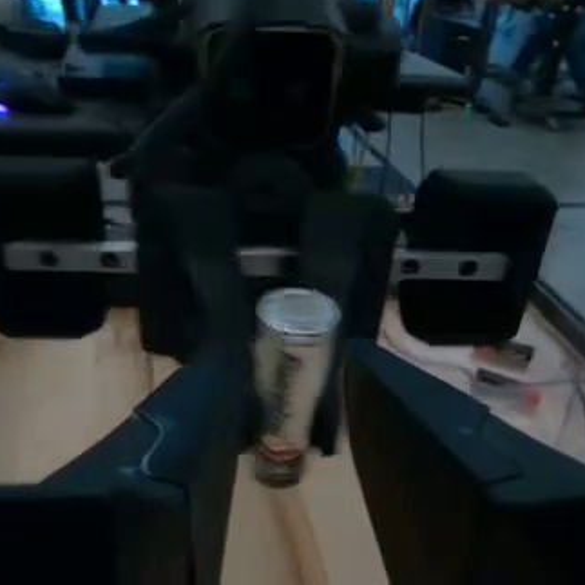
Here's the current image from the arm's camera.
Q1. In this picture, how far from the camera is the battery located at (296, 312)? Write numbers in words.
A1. Eleven centimetres.

